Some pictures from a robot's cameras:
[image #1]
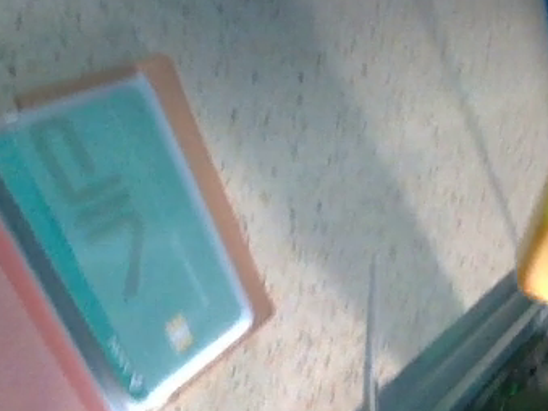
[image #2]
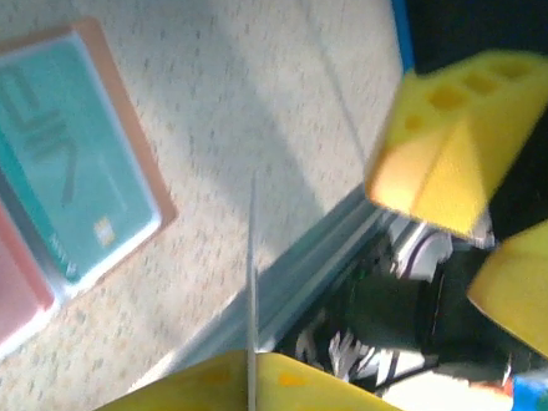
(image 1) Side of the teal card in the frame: left.
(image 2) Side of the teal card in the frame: left.
